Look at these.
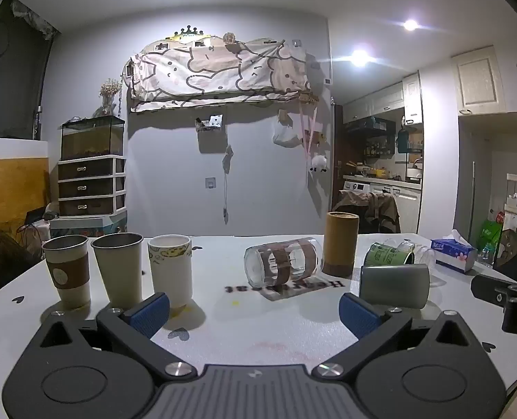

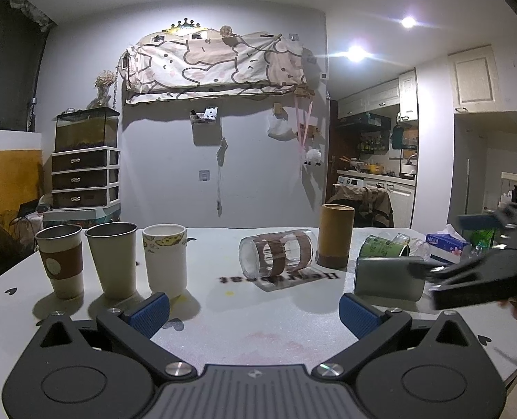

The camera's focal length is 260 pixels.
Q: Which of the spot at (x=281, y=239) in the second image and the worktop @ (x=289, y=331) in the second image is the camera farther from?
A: the spot at (x=281, y=239) in the second image
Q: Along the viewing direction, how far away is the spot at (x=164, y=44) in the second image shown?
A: roughly 109.5 centimeters
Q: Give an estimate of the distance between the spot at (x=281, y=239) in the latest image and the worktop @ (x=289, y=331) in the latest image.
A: roughly 17.1 centimeters
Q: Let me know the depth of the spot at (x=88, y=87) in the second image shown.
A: roughly 107.2 centimeters
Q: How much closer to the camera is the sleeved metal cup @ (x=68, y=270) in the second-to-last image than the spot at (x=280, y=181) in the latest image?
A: 105.5 centimeters
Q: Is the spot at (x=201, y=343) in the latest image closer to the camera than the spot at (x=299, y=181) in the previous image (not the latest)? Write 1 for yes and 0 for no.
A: 1
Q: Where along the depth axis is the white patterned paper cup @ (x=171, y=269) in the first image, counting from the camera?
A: roughly 32.2 centimeters
